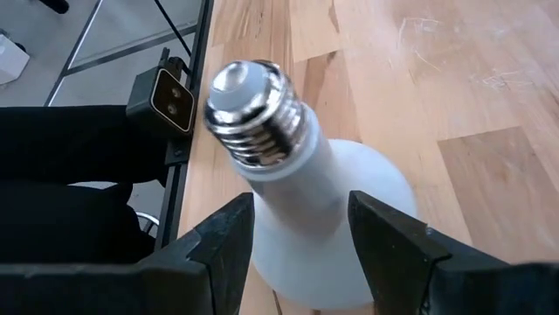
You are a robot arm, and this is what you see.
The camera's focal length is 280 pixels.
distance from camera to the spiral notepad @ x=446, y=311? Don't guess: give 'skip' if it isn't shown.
skip

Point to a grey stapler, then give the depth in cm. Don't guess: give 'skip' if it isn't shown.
skip

Do you see a black frame rail anywhere?
Yes.

Where in the image can you see the lightbulb? Don't guess: give 'skip' if it isn't shown.
x=300, y=210

For this image, determine the depth of the spot at x=515, y=206.
About 14.4cm.

Need the farther of the spot at x=409, y=166 and the spot at x=291, y=199 from the camera.
The spot at x=409, y=166.

